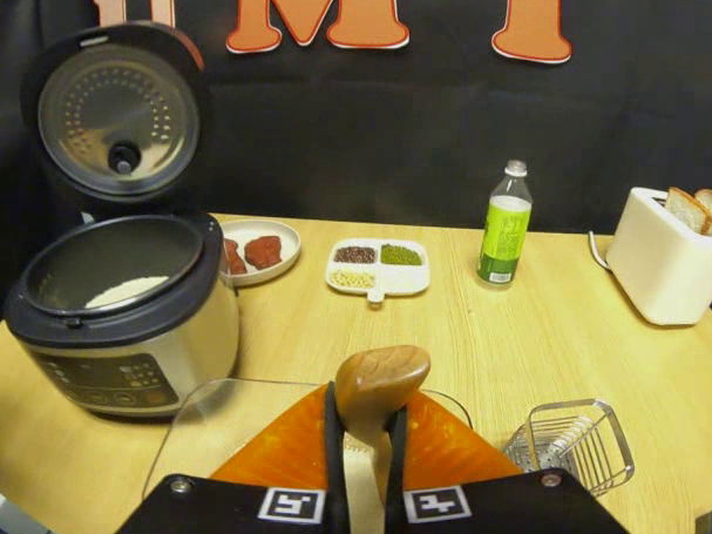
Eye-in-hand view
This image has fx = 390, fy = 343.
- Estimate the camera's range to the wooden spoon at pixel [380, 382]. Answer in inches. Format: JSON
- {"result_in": 4.4}
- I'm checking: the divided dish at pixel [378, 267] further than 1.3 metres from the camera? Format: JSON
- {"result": false}
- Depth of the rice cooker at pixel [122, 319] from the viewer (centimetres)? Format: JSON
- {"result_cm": 25.9}
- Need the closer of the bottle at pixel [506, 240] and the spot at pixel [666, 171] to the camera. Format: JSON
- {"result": "bottle at pixel [506, 240]"}
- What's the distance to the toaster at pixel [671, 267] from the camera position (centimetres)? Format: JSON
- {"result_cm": 37.1}
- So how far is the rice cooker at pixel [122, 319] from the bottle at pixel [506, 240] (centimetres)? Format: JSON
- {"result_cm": 47.7}
